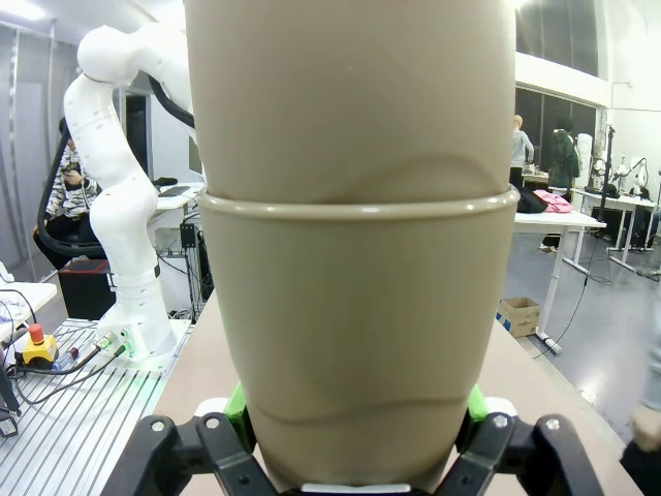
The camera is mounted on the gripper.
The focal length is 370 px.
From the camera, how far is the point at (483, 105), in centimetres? 6.0 centimetres or so.
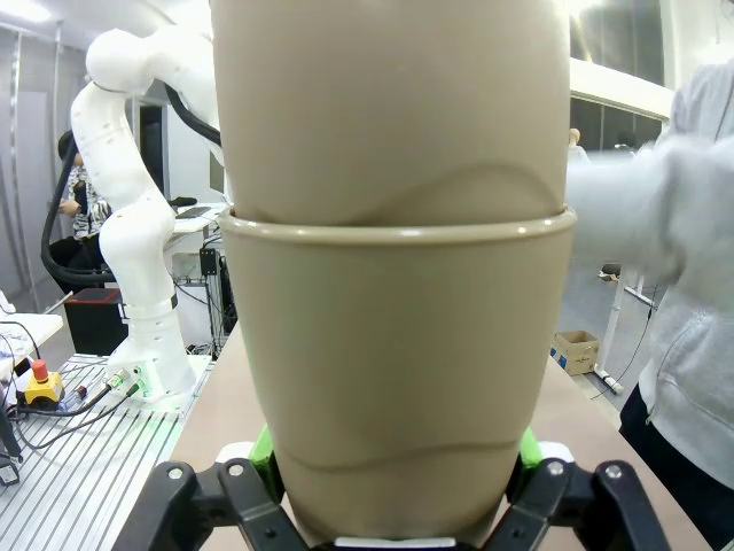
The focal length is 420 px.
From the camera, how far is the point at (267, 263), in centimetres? 6.9 centimetres or so.
